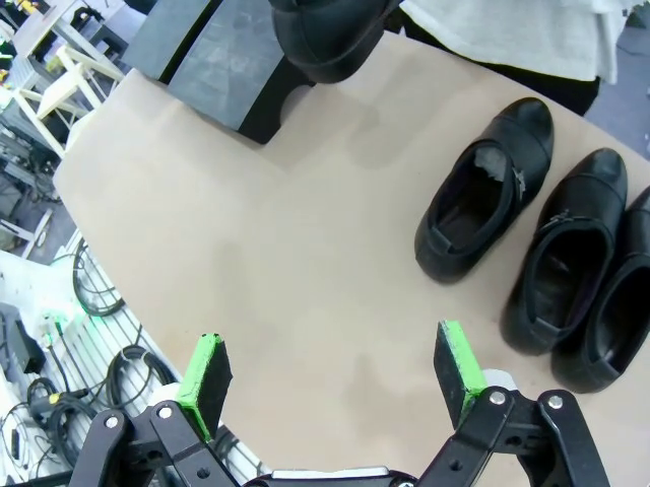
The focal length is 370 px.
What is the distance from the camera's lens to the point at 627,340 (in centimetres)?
26.0

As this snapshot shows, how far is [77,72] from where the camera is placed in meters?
1.192

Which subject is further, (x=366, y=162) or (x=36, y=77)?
(x=36, y=77)

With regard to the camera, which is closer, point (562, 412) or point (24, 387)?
point (562, 412)

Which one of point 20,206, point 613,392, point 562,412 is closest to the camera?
point 562,412

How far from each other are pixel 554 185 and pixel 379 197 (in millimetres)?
217

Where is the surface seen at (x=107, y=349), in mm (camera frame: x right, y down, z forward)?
(-464, 206, 669)

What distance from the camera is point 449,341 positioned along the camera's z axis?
0.376ft

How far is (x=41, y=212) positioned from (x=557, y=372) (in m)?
2.785

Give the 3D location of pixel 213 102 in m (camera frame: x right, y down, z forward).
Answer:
(-0.162, -0.217, 0.489)

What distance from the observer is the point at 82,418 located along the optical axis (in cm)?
62.4

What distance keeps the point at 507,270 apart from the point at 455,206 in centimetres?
9.1

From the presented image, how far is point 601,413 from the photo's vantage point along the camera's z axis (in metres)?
0.288

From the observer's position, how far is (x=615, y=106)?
3.951 feet

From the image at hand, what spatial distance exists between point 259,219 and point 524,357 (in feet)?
1.185

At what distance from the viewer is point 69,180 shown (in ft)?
2.173

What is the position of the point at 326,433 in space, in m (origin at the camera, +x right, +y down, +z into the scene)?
(0.001, 0.200, 0.372)

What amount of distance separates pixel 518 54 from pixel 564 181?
19.0 cm

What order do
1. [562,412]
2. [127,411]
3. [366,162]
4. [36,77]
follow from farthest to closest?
[36,77]
[127,411]
[366,162]
[562,412]

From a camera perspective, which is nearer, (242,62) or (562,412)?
(562,412)

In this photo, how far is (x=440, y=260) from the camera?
1.073 ft

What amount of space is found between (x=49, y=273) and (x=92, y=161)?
0.287m

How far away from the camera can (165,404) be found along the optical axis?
0.089 m
